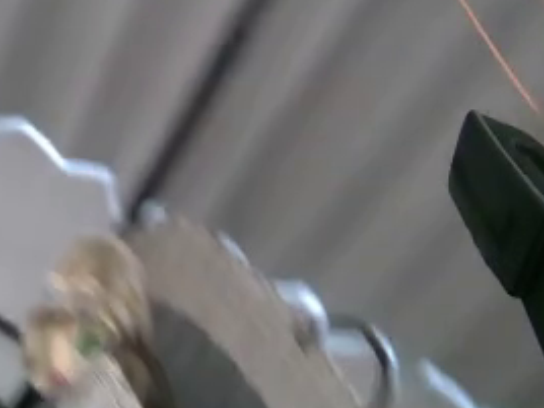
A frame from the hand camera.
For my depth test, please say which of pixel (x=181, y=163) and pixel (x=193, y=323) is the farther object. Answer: pixel (x=181, y=163)
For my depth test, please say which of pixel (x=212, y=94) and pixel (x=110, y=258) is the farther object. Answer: pixel (x=212, y=94)
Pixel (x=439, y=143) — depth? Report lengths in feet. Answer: 4.7
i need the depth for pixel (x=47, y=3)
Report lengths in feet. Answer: 4.6
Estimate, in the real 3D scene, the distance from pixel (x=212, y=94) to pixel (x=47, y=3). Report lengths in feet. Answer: 1.4
